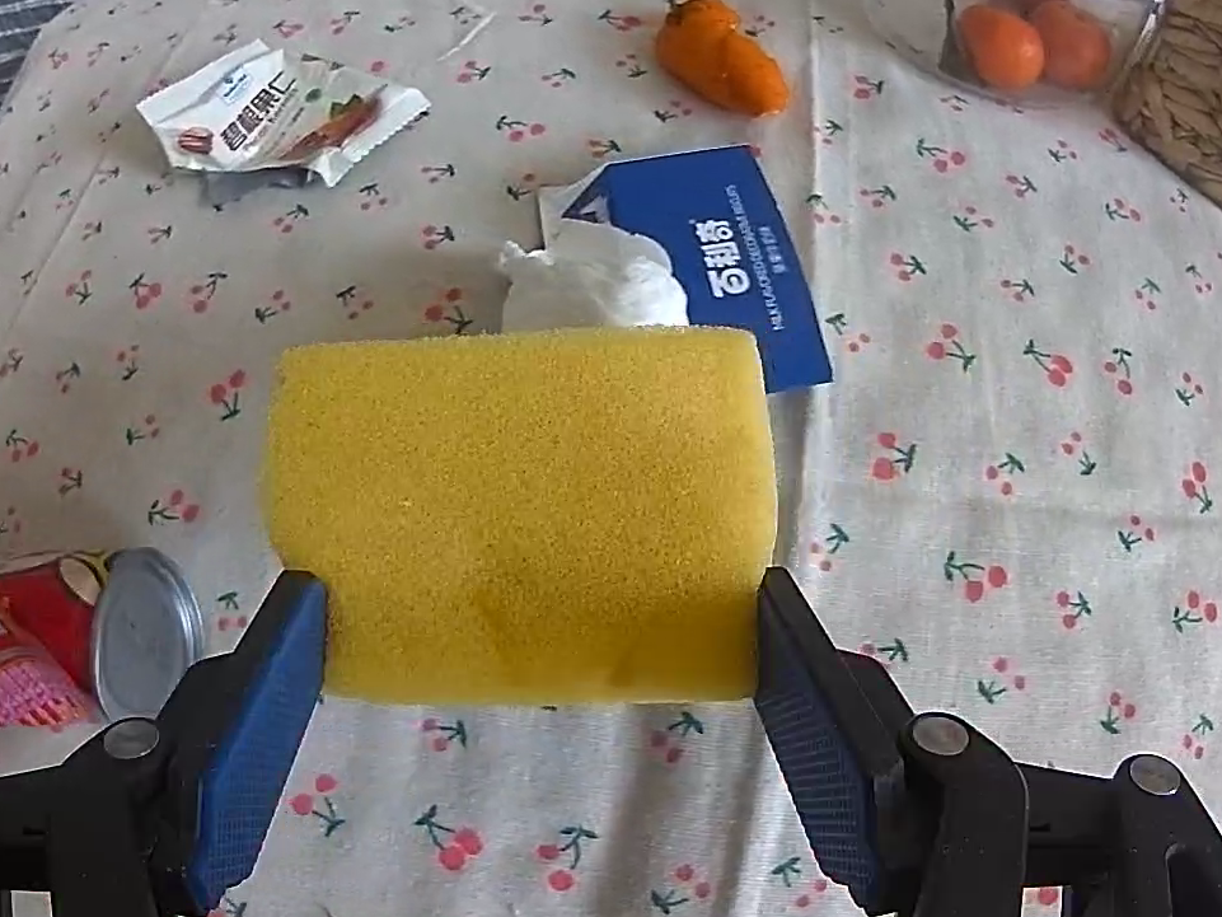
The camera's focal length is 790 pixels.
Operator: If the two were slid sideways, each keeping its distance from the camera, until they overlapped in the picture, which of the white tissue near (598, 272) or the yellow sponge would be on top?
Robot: the yellow sponge
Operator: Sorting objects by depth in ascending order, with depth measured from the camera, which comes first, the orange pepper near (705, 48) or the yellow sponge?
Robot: the yellow sponge
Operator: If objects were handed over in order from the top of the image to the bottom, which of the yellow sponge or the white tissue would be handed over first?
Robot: the white tissue
